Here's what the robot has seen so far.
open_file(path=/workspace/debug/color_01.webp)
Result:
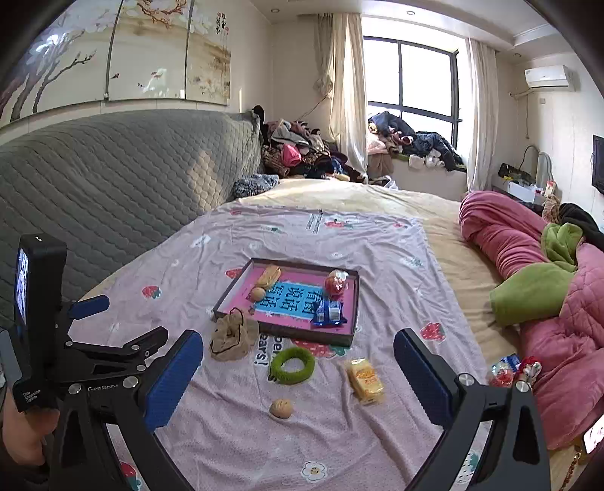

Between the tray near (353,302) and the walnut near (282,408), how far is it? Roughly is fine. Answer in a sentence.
The distance is about 31 centimetres.

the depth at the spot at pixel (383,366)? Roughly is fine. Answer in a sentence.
That's 37 centimetres.

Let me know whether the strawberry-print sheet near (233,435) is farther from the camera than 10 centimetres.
yes

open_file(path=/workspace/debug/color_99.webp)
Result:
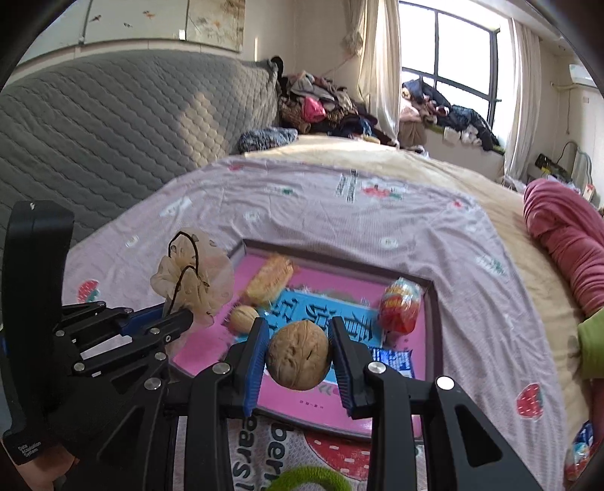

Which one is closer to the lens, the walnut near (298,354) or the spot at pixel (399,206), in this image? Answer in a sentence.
The walnut near (298,354) is nearer.

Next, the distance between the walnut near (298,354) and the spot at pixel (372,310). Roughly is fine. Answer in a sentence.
My estimate is 22 centimetres.

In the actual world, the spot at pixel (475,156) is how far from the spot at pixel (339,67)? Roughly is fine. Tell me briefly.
Close to 177 centimetres.

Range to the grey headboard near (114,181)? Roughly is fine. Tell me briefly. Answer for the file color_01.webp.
60 centimetres, roughly.

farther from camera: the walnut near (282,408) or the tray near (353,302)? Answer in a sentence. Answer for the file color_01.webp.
The tray is further.

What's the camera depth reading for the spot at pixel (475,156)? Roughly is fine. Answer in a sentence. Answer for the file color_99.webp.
The depth is 185 centimetres.

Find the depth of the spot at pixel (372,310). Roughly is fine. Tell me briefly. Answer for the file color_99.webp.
About 29 centimetres from the camera.

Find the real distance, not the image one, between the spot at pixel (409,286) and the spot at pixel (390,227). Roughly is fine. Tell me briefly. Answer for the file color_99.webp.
Somewhere around 21 centimetres.

